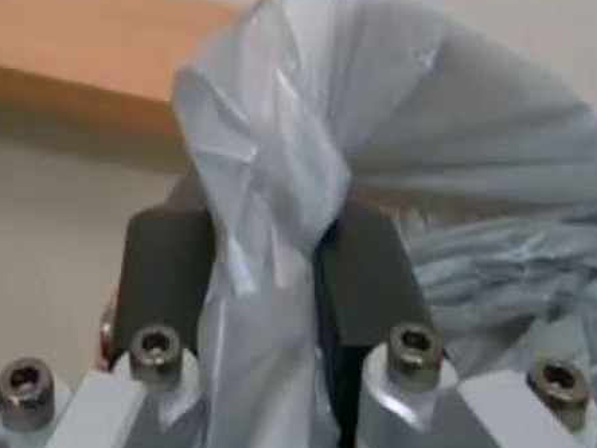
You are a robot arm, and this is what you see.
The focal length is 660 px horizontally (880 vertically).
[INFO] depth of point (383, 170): 153 mm.
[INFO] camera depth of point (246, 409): 104 mm.
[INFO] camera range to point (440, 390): 99 mm.
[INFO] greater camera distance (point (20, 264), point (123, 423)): Point (20, 264).
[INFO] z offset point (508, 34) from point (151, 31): 313 mm.
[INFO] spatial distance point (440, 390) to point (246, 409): 29 mm.
